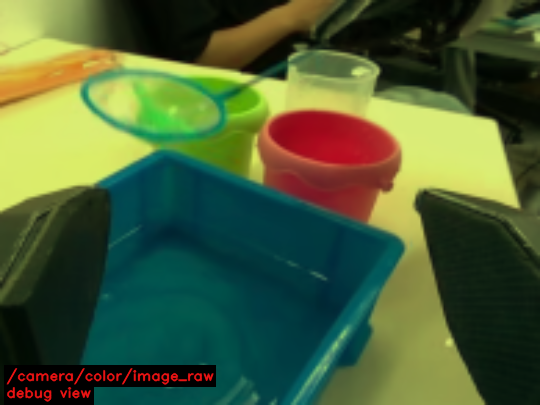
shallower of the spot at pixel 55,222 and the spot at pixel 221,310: The spot at pixel 55,222.
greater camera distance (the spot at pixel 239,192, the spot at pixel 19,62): The spot at pixel 19,62.
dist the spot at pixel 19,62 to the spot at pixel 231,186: 0.597m.
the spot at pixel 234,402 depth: 0.247m.
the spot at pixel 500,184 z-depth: 0.513m.
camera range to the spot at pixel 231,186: 0.320m.
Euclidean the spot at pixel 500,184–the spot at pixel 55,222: 0.526m.
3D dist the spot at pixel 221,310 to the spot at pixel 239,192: 0.080m.
